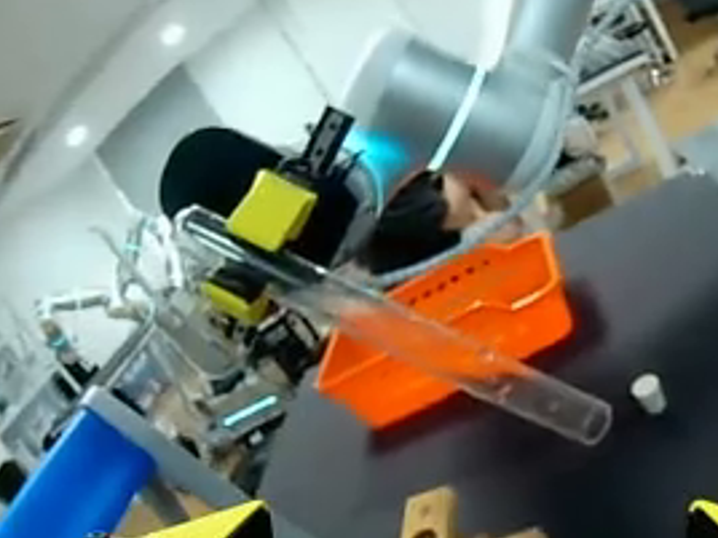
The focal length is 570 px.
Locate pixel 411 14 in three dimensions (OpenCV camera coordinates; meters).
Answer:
(0.397, -2.360, 4.899)

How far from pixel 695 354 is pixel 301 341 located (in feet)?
8.880

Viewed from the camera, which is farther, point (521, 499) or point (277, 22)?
point (277, 22)

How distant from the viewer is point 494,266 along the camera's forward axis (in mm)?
674

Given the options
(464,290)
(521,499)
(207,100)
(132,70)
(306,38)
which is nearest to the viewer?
(521,499)

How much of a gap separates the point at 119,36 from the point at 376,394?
13.393ft

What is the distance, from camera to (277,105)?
5493 mm

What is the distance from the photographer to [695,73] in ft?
11.470

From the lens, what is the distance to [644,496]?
1.098 ft

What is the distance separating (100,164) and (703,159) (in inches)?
243.05

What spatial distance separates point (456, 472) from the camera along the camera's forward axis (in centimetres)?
49.4

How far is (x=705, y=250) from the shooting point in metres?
0.515

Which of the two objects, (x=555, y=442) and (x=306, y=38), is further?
(x=306, y=38)

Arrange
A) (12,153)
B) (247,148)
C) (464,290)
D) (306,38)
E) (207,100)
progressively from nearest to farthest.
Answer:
1. (247,148)
2. (464,290)
3. (12,153)
4. (306,38)
5. (207,100)

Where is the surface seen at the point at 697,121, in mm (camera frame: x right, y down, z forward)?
(1890, -886, 2761)

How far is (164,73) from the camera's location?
17.681 ft

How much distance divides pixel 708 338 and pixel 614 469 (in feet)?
0.483

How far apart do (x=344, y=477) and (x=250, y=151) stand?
0.419 m

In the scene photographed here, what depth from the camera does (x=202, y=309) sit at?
311.9cm

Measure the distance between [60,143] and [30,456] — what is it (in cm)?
273.9

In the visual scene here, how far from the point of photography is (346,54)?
16.879 feet

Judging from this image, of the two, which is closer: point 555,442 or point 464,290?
point 555,442

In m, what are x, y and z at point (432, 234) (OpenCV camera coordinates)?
(0.228, -0.109, 1.765)
